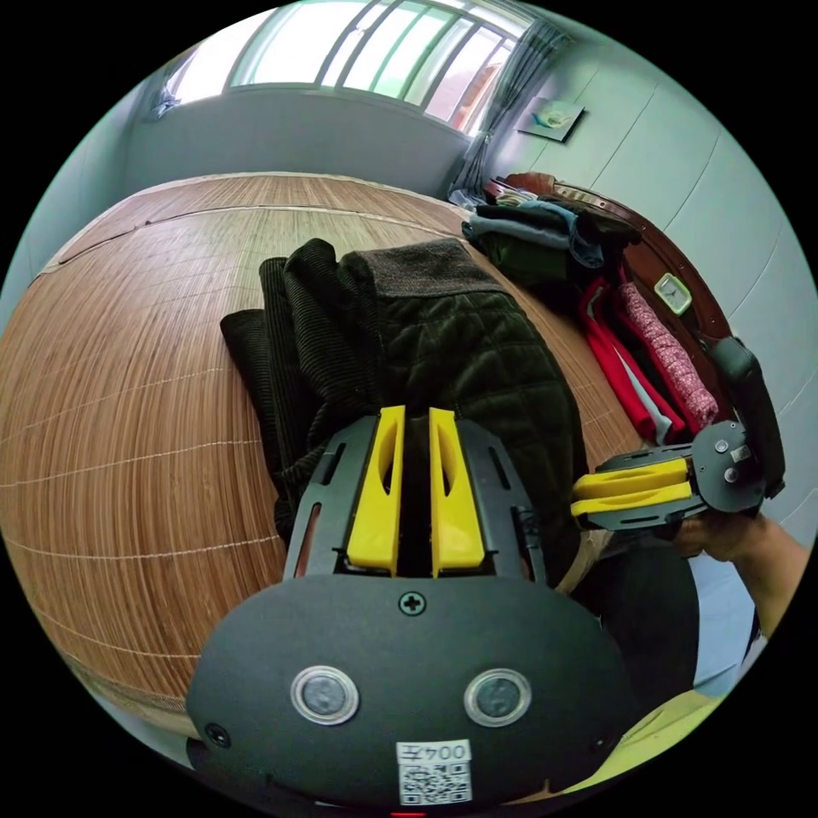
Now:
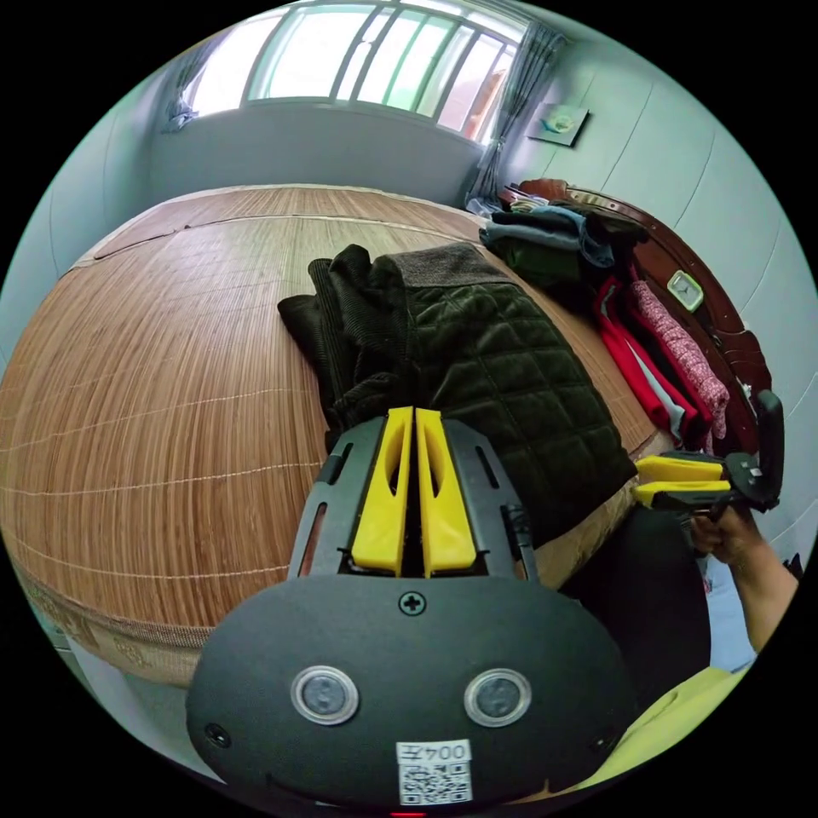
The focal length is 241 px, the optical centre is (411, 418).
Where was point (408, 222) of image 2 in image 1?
[386, 214]
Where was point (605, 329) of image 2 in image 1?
[591, 332]
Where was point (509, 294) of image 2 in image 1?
[500, 309]
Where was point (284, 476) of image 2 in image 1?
[231, 558]
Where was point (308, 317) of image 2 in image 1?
[250, 342]
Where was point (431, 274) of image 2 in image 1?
[408, 280]
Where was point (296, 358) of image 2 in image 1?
[238, 398]
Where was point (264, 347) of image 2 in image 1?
[202, 382]
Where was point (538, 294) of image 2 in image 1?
[522, 293]
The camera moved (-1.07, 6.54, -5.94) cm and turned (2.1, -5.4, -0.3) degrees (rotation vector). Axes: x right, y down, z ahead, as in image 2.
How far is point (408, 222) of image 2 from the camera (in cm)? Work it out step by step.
In image 1: (386, 214)
Lens distortion: too large to triangulate
Depth by eye ≈ 90.7 cm
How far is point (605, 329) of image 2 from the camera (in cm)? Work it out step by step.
In image 1: (591, 332)
Lens distortion: too large to triangulate
Depth by eye ≈ 88.5 cm
